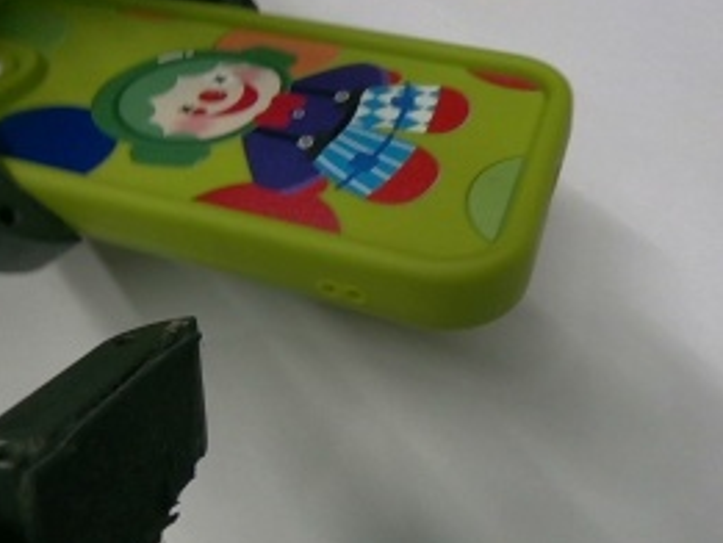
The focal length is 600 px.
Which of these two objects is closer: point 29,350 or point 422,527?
point 422,527

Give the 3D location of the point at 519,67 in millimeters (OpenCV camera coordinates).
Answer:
(34, -44, 129)

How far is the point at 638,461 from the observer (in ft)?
0.416

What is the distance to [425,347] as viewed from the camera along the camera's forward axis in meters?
0.152

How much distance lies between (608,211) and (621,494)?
0.270ft

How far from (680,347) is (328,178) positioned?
97mm

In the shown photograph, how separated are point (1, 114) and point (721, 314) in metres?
0.171

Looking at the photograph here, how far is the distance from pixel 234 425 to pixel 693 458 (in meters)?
0.107

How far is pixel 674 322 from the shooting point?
146mm

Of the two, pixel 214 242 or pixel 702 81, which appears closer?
pixel 214 242

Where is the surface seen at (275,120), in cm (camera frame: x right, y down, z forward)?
(-1.7, -3.0, 12.5)

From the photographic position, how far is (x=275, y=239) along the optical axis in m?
0.103

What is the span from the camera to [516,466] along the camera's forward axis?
0.130 meters

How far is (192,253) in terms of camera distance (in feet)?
0.368

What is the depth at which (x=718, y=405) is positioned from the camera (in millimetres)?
131

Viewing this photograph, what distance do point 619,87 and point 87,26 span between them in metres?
0.162

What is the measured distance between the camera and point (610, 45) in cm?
21.6

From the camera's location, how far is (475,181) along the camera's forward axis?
10.9 cm

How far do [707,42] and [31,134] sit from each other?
0.217m

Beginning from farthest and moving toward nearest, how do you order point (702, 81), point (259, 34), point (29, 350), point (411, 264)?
point (702, 81) > point (29, 350) > point (259, 34) > point (411, 264)

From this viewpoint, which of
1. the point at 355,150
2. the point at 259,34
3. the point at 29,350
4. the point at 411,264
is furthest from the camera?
the point at 29,350

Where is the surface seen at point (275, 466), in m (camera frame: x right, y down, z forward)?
(-0.019, 0.045, 0.139)
